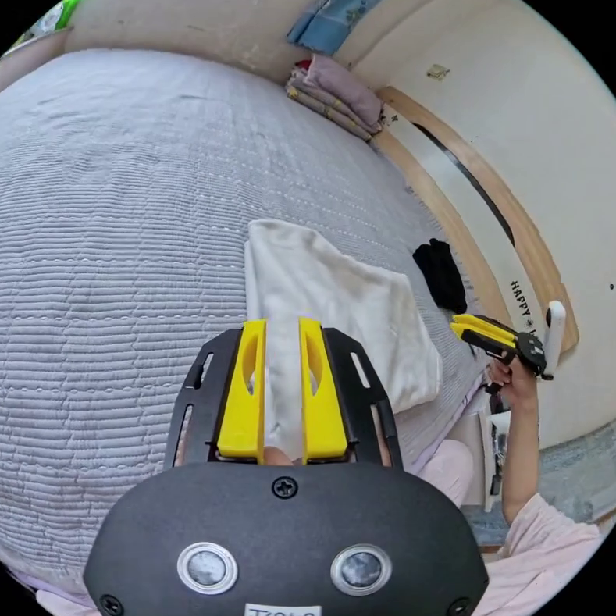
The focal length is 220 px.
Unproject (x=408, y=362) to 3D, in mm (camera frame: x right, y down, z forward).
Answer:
(169, 89, 339)

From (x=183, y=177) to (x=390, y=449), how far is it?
0.41m

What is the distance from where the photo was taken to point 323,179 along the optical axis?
0.57 meters

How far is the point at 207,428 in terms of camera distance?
6.1cm

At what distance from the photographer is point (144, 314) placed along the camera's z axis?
0.594 ft

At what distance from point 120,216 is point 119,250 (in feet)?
0.18

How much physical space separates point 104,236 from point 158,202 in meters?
0.09

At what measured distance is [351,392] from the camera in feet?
0.26

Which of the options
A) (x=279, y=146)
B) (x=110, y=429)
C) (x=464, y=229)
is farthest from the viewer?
(x=464, y=229)

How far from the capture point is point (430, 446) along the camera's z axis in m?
0.38

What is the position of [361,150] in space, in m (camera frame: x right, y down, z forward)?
(0.318, -0.896, 1.053)

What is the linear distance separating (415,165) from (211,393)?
1500 mm

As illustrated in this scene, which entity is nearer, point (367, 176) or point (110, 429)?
point (110, 429)

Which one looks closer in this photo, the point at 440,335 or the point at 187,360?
the point at 187,360

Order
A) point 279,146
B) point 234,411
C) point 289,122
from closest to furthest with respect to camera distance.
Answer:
point 234,411 → point 279,146 → point 289,122

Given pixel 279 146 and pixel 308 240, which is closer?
pixel 308 240

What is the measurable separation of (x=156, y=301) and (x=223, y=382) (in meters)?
0.17

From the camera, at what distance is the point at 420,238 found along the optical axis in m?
0.87

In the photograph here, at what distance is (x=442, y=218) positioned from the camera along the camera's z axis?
0.99 metres

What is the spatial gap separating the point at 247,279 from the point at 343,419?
8.92 inches

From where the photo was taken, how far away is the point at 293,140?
0.60 m

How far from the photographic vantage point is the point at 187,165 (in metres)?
0.30

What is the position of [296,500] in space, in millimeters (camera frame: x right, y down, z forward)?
(-2, 46, 41)
